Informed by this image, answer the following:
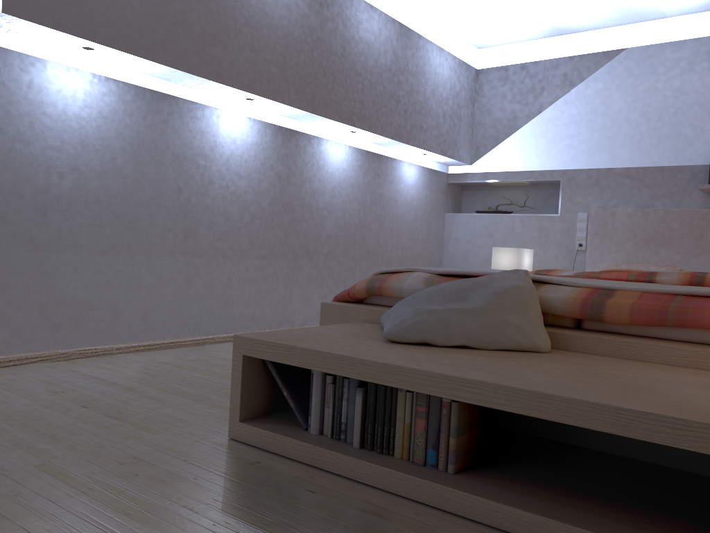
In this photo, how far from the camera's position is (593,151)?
475cm

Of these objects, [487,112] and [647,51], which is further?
[487,112]

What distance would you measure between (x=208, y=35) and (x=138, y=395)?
1.80 m

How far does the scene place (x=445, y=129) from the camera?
497 cm

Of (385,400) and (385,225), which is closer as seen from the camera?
(385,400)

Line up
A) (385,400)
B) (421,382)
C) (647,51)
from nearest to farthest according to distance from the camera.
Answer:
(421,382)
(385,400)
(647,51)

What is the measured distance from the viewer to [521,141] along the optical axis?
16.8 ft

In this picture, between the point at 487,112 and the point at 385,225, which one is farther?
the point at 487,112

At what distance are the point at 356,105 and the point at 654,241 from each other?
2334 millimetres

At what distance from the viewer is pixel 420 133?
15.3 feet

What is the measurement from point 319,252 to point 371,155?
36.3 inches

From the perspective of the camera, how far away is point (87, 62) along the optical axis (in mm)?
2783

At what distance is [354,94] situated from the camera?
400 centimetres

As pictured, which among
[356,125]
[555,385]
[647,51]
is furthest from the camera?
[647,51]

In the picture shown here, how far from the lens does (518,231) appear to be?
201 inches

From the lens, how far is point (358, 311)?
2.32 m

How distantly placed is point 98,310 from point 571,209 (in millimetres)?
3572

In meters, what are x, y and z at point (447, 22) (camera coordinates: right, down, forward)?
(0.72, -1.89, 4.78)

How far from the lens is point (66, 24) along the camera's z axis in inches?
97.4

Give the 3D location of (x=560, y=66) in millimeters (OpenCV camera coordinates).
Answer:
(1645, -1595, 4919)

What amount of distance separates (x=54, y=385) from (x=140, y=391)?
0.33 meters

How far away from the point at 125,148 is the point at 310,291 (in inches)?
62.6

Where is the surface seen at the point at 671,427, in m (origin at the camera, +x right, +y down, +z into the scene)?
(0.57, 0.29, 1.10)
